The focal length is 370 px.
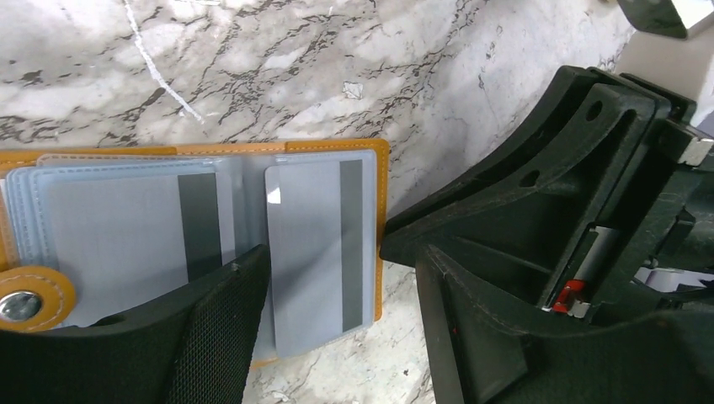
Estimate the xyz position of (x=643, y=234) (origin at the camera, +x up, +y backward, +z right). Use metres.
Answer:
(-0.010, -0.136, 0.107)

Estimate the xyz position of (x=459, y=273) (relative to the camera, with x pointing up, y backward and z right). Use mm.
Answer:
(-20, -108, 29)

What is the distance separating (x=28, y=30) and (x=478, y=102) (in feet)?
0.703

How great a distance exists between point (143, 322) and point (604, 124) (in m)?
0.148

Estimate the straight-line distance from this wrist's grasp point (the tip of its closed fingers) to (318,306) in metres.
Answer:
0.039

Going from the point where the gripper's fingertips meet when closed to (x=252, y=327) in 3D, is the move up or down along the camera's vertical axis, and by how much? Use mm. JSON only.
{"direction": "down", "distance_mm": 22}

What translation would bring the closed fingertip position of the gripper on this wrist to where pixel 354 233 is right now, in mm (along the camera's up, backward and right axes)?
(5, -29, 5)

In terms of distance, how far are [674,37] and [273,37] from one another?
0.511 feet

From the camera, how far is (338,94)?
0.170m

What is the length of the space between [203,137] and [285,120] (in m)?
0.035

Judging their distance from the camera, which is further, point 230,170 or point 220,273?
point 230,170

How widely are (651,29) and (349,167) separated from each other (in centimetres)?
13.8

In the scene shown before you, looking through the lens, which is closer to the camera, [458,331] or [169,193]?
[458,331]

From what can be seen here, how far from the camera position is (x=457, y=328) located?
0.301 feet

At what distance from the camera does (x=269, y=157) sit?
0.491 feet

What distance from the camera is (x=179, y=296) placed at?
9.0 centimetres

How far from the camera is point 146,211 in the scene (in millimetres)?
126

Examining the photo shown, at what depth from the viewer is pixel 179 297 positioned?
8.9 centimetres

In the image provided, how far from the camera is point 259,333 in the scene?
15.9 centimetres

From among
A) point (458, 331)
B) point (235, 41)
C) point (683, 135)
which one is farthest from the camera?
point (235, 41)

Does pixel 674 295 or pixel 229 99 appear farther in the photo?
pixel 674 295

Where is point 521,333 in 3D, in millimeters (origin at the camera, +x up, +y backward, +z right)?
(-20, -58, 26)

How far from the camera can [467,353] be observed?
0.274ft

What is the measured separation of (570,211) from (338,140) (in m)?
0.106

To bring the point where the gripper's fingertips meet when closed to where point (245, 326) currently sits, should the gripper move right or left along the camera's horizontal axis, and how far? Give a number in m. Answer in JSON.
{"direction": "left", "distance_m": 0.029}

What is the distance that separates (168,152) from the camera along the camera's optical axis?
0.434ft

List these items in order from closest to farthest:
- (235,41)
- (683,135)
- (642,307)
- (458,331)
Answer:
(458,331) → (683,135) → (235,41) → (642,307)
